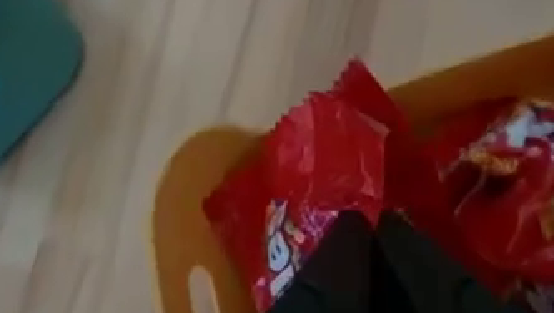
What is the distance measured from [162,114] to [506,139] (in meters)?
0.138

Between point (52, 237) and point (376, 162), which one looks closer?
point (376, 162)

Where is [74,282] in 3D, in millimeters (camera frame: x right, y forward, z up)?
(-80, 220, -50)

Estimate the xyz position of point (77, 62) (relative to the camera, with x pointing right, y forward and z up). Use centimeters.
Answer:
(-8.7, 24.0, 4.1)

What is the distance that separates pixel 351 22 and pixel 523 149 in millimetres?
92

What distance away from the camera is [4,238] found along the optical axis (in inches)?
9.35

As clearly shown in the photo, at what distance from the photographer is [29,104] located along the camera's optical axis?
22.9 centimetres

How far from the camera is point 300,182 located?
125mm

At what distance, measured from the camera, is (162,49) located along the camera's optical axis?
22.6 centimetres

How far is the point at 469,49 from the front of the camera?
18.0cm

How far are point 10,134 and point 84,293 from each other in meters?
0.076

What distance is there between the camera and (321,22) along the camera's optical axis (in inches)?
7.96

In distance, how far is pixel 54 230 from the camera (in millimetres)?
229

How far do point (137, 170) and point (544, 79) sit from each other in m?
0.152

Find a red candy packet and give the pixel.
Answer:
(305, 187)

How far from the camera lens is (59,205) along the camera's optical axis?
23.0 cm

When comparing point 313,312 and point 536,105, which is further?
point 536,105

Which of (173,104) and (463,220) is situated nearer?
(463,220)
